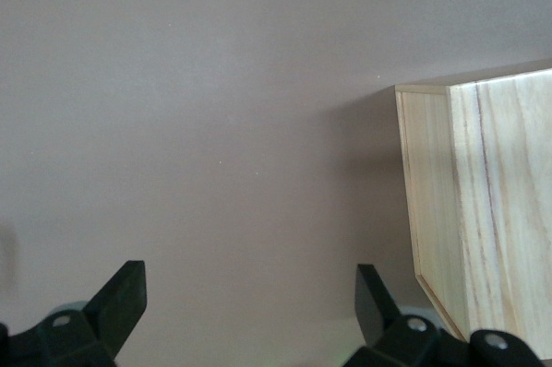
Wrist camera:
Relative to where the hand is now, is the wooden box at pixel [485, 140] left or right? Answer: From the hand's current position, the wooden box at pixel [485, 140] is to the right.
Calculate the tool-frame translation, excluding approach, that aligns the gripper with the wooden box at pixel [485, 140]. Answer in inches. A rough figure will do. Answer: To line the gripper up with the wooden box at pixel [485, 140] in its own frame, it should move 9 in right and 2 in up.
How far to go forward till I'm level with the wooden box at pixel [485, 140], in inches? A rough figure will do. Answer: The axial distance from the jaws to the wooden box at pixel [485, 140] is 9 in.
